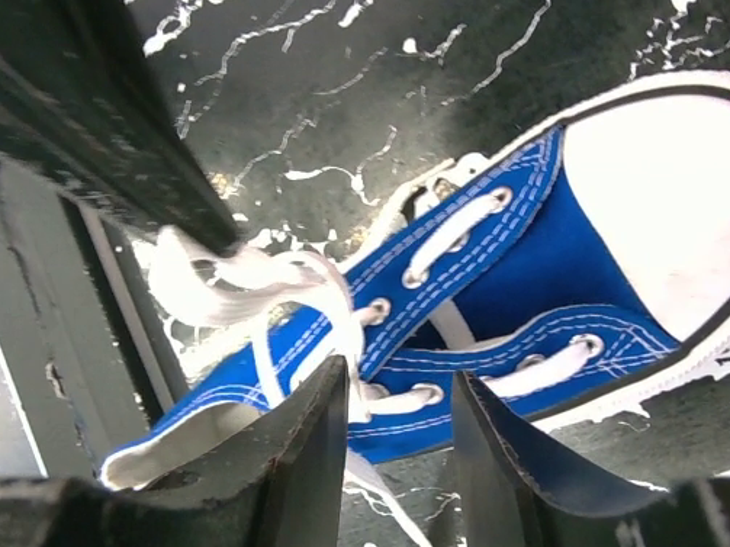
the shoe lateral offset from jaws (centimeters):
5.6 right
